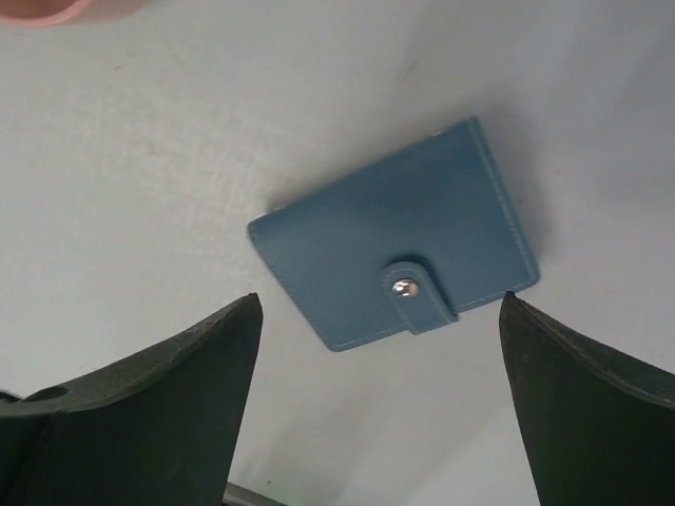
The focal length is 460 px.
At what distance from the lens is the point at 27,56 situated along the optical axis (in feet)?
0.647

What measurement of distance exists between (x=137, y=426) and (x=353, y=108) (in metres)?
0.138

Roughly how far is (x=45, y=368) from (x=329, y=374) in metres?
0.178

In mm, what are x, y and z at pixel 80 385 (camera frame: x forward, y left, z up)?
(83, 44, -23)

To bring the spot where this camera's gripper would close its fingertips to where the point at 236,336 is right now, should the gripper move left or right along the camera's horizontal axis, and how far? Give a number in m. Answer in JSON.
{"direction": "left", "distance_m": 0.041}

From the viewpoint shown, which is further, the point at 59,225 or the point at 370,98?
the point at 59,225

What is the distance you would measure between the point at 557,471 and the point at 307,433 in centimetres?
20.4

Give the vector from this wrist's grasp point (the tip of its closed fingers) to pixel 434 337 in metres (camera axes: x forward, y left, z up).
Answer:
(0.076, -0.035, -0.026)

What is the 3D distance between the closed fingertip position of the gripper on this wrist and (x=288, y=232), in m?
0.060

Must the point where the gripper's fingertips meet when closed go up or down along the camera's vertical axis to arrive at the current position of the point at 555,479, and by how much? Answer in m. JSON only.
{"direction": "down", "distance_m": 0.034}

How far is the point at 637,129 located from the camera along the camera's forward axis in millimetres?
160

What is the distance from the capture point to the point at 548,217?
0.601 feet

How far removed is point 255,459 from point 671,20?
1.026 feet

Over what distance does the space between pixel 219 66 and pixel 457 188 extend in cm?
10.4

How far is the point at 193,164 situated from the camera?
0.206 m

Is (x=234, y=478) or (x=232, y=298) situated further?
(x=234, y=478)

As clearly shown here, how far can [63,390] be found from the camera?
0.268ft

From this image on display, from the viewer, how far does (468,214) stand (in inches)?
6.75

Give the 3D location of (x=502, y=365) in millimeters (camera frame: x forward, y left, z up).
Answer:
(225, -84, -57)

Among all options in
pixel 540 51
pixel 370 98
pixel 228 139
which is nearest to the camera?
pixel 540 51

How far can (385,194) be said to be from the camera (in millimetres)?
176

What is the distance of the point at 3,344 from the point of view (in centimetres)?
29.0

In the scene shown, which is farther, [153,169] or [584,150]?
[153,169]

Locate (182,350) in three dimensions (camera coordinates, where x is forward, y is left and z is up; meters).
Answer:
(0.100, 0.032, -0.021)

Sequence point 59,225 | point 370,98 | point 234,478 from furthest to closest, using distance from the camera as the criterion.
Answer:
1. point 234,478
2. point 59,225
3. point 370,98

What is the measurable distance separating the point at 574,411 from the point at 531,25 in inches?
5.14

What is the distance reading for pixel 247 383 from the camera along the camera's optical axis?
0.450ft
